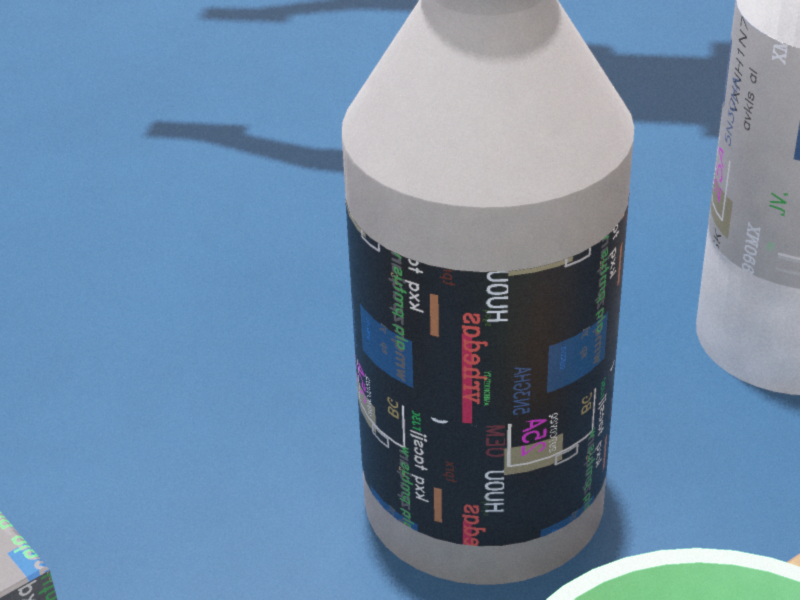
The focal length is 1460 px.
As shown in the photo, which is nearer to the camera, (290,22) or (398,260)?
(398,260)

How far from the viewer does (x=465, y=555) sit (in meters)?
0.381

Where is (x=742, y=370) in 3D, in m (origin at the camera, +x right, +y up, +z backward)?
(0.105, -0.022, -0.446)

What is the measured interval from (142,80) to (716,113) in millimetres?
236

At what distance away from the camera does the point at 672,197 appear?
528 mm

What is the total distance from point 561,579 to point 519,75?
0.146 metres

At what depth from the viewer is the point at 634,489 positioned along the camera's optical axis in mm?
413

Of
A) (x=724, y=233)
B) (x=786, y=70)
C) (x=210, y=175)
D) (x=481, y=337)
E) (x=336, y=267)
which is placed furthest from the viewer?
(x=210, y=175)

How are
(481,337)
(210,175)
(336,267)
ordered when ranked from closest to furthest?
(481,337) < (336,267) < (210,175)

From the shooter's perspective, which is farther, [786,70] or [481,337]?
[786,70]

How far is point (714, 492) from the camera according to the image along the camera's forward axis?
41.1 centimetres

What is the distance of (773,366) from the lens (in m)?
0.439

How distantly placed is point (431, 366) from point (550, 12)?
0.285ft

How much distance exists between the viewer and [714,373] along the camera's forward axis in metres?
0.451

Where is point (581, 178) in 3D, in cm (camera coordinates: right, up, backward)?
(4.0, 2.6, -31.7)

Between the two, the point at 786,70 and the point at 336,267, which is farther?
the point at 336,267

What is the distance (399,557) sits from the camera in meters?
0.395

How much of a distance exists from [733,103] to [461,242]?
0.414 feet

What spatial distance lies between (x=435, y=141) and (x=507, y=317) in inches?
1.78

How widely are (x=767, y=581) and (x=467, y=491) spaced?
133mm

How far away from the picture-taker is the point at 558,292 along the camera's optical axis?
1.086 ft

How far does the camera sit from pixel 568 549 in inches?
15.35

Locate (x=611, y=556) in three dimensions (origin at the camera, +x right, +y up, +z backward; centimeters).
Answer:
(5.7, -6.9, -39.4)
